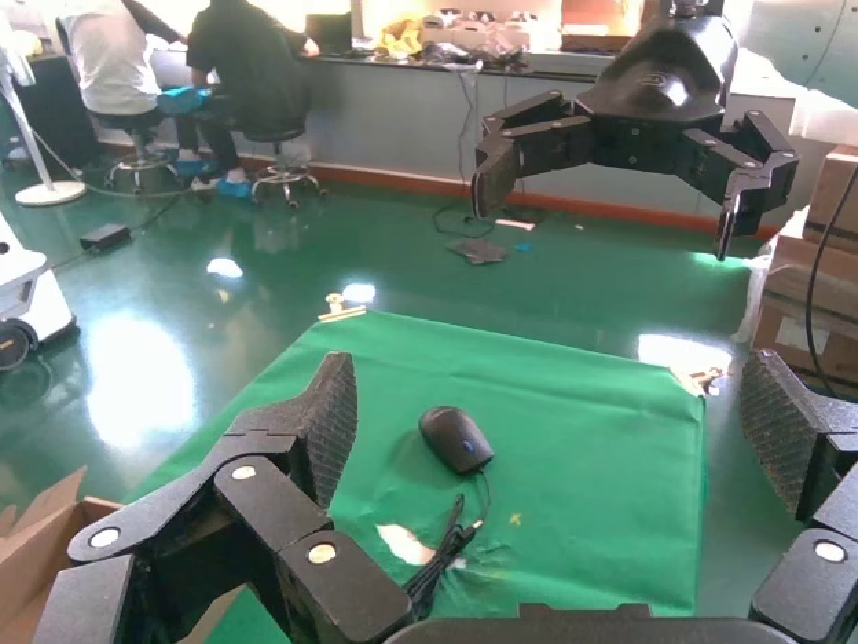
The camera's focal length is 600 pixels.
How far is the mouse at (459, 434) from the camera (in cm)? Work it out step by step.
Physical size ≈ 5.7 cm
Opposite edges: (436, 454), (474, 423)
Apparent size = √((474 − 436)² + (454 − 423)²) = 49 px
Distance from the camera = focal length × physical size / apparent size = 600 × 5.7 / 49 = 69.8 cm
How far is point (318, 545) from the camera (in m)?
0.087
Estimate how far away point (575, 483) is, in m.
0.683
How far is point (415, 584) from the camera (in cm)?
56.2
